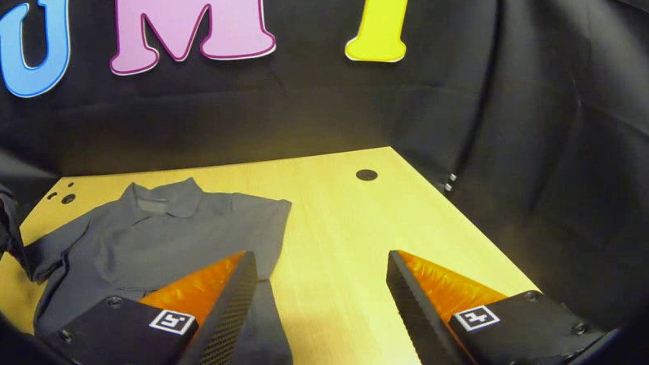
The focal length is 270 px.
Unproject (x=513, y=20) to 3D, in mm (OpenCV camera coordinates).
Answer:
(607, -533, 499)

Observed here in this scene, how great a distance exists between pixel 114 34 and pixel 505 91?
1.070 metres

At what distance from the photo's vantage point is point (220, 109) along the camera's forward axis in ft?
1.814

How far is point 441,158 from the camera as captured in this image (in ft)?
2.891

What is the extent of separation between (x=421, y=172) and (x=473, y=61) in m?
0.470

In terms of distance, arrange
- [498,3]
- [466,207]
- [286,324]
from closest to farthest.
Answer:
1. [286,324]
2. [498,3]
3. [466,207]

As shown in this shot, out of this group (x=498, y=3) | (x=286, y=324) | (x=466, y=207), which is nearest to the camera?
(x=286, y=324)

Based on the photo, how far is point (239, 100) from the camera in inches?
21.72

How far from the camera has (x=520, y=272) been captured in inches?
14.28

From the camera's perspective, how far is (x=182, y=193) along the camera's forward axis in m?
0.558

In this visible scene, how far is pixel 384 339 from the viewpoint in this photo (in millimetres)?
298

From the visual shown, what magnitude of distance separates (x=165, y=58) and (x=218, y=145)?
0.290m

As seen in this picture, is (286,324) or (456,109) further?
(456,109)

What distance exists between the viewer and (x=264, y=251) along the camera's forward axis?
423mm

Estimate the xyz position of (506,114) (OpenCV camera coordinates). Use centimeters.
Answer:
(58.7, -21.9, 66.6)

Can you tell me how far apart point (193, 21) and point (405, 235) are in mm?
634

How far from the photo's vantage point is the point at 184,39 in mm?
393

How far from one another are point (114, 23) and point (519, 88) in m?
1.086

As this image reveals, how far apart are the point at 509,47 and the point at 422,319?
0.891 meters

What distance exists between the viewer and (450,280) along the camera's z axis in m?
0.109

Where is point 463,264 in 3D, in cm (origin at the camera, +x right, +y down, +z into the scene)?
(24.9, 17.7, 41.0)

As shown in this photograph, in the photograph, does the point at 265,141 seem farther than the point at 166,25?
Yes

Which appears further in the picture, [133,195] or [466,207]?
[466,207]
